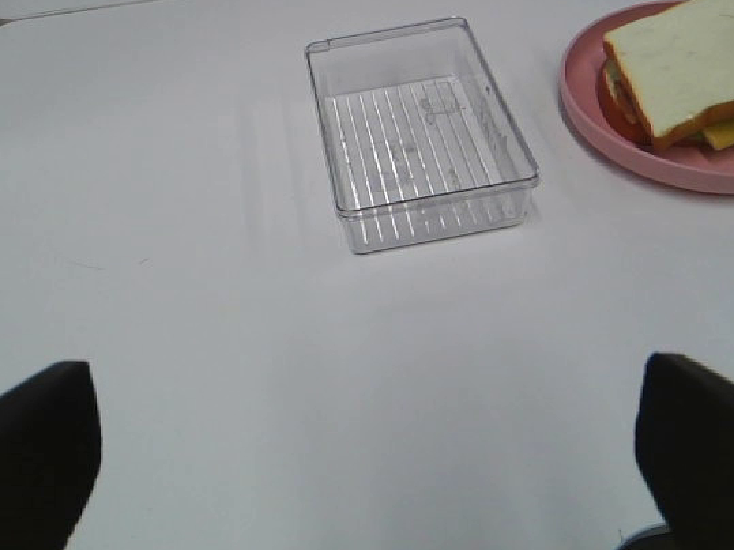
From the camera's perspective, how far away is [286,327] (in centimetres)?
43.0

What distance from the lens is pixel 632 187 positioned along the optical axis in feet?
1.57

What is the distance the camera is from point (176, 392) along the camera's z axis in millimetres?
408

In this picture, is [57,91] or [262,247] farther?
[57,91]

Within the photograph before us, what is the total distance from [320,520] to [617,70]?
37.7 cm

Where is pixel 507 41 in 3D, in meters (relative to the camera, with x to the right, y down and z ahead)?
(0.126, -0.209, 0.591)

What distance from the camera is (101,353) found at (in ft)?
1.41

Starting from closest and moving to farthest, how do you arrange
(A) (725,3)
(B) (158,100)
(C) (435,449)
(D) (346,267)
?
(C) (435,449), (D) (346,267), (A) (725,3), (B) (158,100)

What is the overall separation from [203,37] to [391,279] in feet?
1.11

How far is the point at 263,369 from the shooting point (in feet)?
1.35

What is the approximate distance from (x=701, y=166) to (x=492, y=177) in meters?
0.14

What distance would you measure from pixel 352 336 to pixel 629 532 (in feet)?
0.60

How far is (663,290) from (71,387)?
0.39m

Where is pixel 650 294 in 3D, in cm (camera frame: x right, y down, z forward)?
(17.7, 1.2, 42.4)

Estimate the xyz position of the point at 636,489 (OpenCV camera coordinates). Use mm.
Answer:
(138, 109, 356)

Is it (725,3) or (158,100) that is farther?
(158,100)

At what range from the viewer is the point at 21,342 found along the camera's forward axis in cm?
43.8

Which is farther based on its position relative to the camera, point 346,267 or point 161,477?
point 346,267

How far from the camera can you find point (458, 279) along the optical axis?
44.2cm

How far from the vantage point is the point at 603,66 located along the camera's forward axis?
526mm

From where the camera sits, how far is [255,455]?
1.251ft

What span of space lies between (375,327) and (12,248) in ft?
0.89

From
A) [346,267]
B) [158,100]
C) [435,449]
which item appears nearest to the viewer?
[435,449]
